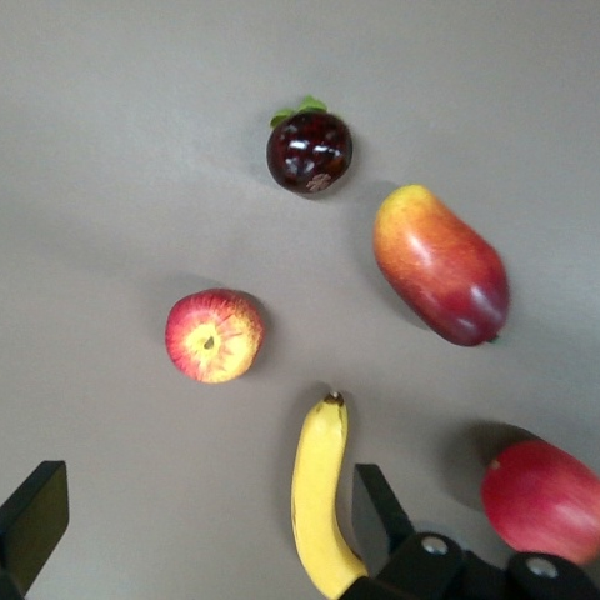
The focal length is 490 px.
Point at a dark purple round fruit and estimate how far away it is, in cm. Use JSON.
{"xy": [309, 151], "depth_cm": 33.0}
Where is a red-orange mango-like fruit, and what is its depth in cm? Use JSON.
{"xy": [441, 263], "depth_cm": 31.6}
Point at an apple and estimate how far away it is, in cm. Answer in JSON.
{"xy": [213, 336], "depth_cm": 35.2}
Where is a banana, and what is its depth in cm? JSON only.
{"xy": [323, 499], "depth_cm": 38.3}
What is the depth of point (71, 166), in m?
0.424
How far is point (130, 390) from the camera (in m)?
0.445
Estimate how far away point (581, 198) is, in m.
0.339
